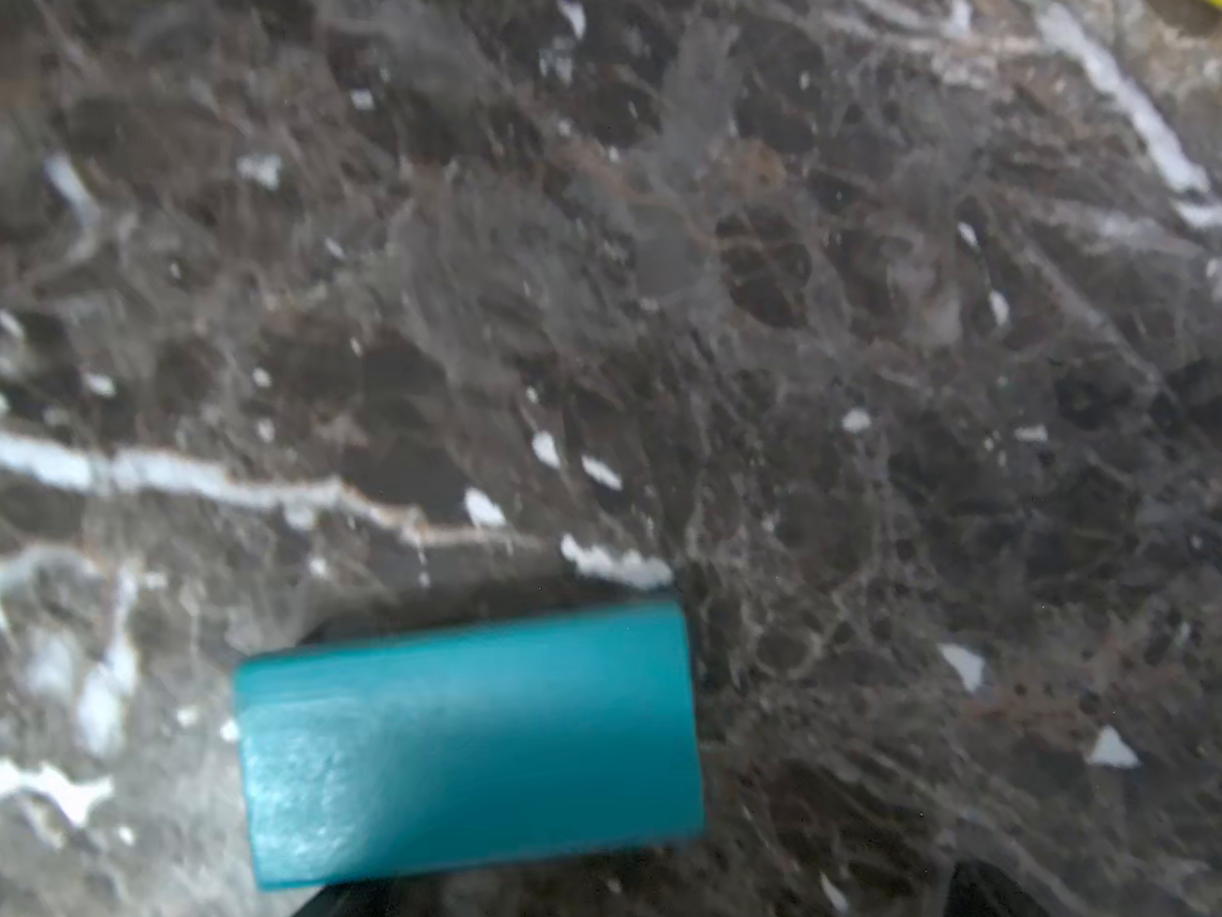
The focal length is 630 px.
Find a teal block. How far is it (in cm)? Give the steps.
Pixel: (491, 743)
Edges: (243, 776), (692, 716)
Span in pixels = √((692 - 243)² + (776 - 716)²) = 453 px
Real span ≈ 5.9 cm
Depth = focal length × real span / span in pixels = 630 × 5.9 / 453 = 8.2 cm
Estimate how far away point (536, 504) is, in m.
0.10
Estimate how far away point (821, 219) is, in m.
0.10
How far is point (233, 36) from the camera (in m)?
0.10
